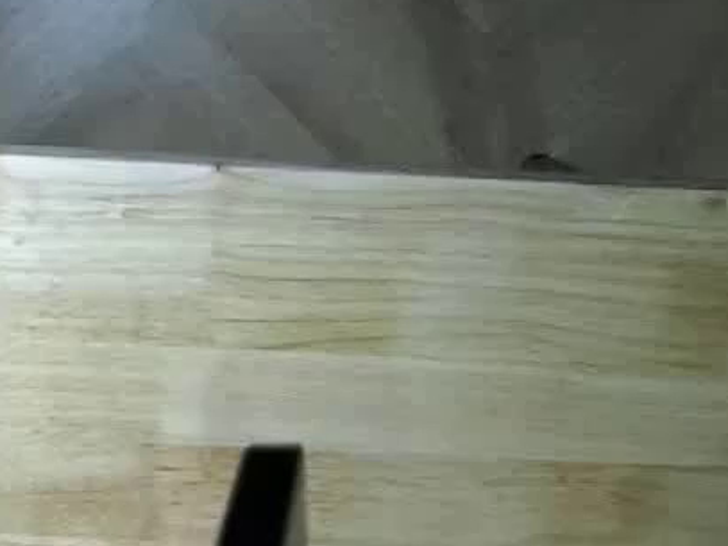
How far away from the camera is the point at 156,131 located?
1.488 meters

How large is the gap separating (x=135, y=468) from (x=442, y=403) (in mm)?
155

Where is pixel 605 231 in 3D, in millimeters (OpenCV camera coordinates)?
(114, -19, 614)

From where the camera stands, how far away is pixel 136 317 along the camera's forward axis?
62.7 centimetres

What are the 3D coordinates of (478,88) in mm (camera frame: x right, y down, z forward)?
(128, -205, 1469)

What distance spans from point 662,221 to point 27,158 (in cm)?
29.5

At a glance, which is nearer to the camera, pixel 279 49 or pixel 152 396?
pixel 152 396

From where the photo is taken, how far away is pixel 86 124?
148.8 centimetres

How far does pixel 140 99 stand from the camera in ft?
4.858

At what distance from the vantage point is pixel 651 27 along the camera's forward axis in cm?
144.9

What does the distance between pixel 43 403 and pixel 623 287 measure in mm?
284

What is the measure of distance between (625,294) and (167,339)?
21.9cm

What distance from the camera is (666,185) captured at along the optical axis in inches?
24.28

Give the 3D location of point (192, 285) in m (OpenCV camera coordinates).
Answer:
(-0.081, 0.006, 0.623)

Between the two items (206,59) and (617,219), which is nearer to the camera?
(617,219)

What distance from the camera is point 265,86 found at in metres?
1.475

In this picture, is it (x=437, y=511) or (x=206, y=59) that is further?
(x=206, y=59)

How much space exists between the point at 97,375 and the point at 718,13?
3.341 feet

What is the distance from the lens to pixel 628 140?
1477mm

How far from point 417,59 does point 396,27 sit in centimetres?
4.2

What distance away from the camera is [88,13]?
4.797 ft
